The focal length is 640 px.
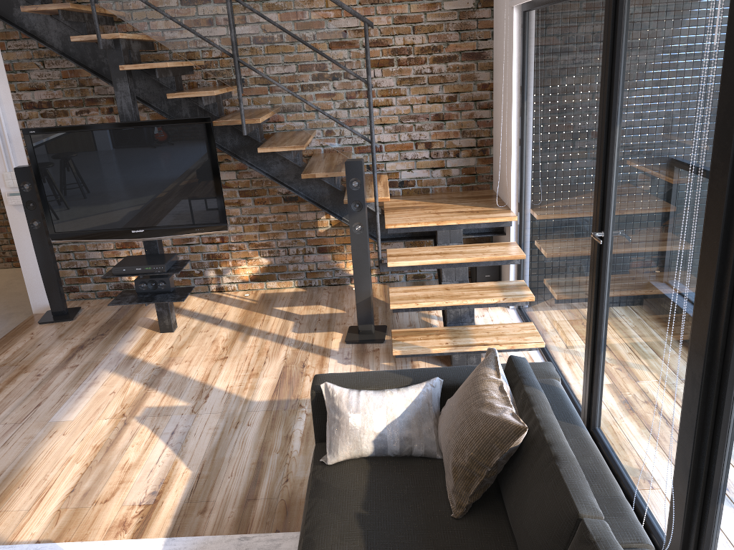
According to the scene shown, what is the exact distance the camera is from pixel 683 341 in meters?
2.12

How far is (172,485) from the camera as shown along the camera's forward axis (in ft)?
9.65

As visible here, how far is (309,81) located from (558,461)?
2845mm

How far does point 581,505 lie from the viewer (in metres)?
1.64

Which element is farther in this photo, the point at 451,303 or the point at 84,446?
the point at 451,303

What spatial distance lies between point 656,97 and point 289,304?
11.0 feet

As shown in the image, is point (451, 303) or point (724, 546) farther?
point (451, 303)

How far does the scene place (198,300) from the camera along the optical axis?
524cm

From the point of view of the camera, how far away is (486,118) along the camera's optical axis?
16.0 ft

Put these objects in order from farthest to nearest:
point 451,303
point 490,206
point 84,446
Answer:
point 490,206, point 451,303, point 84,446

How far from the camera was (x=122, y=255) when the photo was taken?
529 centimetres

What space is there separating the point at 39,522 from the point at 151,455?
576mm

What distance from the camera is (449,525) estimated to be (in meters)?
2.05

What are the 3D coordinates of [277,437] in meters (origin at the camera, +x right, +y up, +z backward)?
(-0.46, -0.78, -3.25)

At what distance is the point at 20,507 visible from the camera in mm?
2860

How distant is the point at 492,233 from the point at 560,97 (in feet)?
4.89

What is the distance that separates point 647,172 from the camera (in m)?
2.33

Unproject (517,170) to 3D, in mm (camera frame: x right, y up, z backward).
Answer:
(1021, 776, -4322)

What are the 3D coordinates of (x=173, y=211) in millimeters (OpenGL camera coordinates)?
(-1274, 483, -4190)

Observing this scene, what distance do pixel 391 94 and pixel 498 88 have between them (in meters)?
0.80

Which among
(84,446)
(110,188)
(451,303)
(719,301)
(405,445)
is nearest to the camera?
(719,301)

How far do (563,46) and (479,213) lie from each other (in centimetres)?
139
